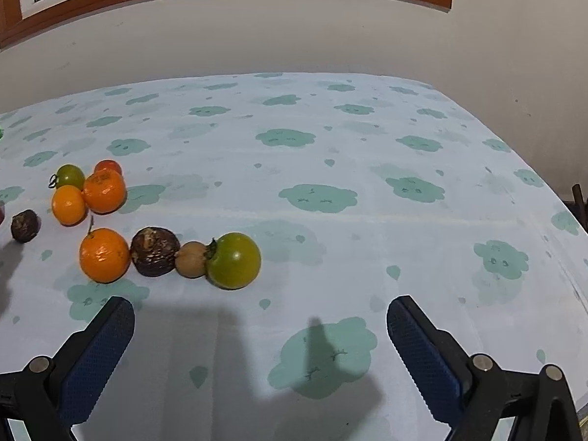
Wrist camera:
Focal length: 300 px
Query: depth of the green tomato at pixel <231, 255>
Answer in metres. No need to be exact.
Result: 0.18 m
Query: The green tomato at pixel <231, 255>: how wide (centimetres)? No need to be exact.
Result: 3 cm
